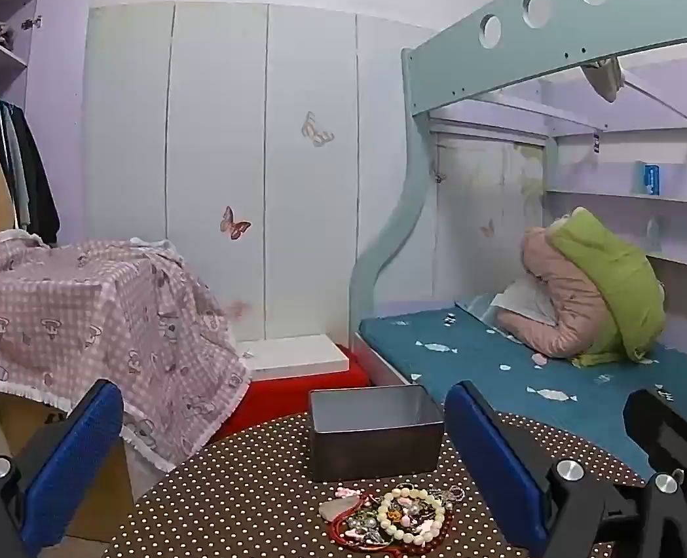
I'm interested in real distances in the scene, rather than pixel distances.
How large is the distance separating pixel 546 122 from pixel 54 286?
2295mm

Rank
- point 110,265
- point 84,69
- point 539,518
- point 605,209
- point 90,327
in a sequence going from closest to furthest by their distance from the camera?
point 539,518 < point 90,327 < point 110,265 < point 84,69 < point 605,209

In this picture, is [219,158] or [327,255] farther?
[327,255]

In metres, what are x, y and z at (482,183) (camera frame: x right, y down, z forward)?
(0.697, -0.462, 1.862)

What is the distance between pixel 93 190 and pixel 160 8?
0.817 meters

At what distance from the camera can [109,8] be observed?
1.170m

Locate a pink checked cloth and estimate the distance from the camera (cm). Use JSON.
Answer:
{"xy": [93, 314], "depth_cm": 73.0}

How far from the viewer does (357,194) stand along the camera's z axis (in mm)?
1683

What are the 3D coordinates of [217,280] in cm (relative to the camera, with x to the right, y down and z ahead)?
(-50.8, 0.7, 156.7)

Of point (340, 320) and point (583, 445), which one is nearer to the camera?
point (583, 445)

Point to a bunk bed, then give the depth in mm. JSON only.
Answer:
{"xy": [512, 361], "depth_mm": 1354}

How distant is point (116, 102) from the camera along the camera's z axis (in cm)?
128.1

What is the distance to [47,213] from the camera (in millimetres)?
1121

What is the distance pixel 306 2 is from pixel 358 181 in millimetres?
838

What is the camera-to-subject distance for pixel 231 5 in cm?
134.7

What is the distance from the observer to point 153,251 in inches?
47.09

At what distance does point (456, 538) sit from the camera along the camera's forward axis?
0.306 meters

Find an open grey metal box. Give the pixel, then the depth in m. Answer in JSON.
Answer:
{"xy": [375, 431], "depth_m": 0.385}

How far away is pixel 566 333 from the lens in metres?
1.285

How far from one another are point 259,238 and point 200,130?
0.499 meters
